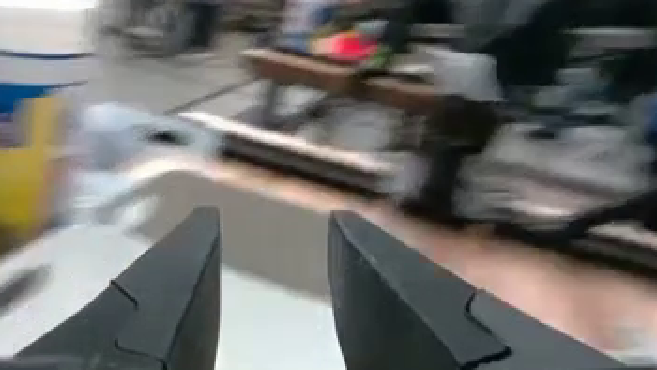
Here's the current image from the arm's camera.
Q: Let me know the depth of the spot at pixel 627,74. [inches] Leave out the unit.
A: 15.2
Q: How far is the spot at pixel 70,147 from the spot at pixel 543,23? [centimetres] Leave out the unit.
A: 31.0
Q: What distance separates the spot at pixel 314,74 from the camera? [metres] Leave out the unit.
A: 1.881
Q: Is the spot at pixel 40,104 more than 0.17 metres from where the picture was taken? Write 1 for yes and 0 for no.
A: 1
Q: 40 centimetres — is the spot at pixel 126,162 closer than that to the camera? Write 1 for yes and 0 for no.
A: 0
